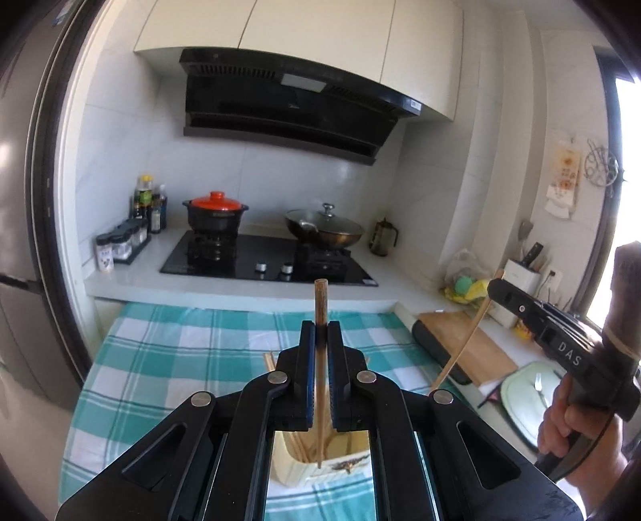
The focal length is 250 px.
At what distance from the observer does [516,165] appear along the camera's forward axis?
70.3 cm

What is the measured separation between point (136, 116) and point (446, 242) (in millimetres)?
1347

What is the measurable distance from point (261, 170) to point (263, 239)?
32.3 cm

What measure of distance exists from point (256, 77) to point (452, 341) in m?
1.088

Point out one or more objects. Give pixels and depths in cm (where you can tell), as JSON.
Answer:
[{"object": "glass lid", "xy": [325, 229]}, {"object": "orange lid", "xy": [216, 204], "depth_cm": 78.0}, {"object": "cream utensil holder", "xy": [321, 473], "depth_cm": 24.8}, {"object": "black gas hob", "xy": [257, 261]}, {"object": "dark-tipped wooden chopstick", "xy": [321, 305]}, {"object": "teal-and-white checked cloth", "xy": [168, 353], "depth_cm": 46.1}]

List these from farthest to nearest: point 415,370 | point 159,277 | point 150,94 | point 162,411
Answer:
1. point 150,94
2. point 159,277
3. point 415,370
4. point 162,411

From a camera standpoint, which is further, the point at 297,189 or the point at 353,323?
the point at 297,189

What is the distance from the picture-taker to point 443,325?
26.66 inches

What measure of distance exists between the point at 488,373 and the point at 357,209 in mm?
1011

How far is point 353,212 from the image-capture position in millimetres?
1279

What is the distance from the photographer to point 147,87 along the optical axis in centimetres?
62.0

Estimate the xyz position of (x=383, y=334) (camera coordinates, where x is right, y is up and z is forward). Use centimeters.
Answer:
(19.8, -21.0, 71.8)

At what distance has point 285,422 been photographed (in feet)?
0.206

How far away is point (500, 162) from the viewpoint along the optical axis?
77.7 cm

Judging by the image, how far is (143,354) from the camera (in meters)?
0.429

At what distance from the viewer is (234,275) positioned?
73.8 cm

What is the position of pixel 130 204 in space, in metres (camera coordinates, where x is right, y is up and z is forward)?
(-0.789, 0.256, 0.796)

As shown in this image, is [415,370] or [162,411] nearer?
[162,411]
